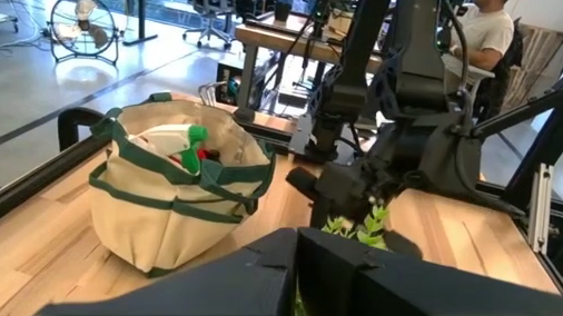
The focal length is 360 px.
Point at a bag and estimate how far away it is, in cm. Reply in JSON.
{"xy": [166, 211], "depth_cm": 35.4}
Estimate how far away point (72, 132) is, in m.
0.631
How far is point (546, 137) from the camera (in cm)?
59.3
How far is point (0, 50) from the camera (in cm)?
353.2
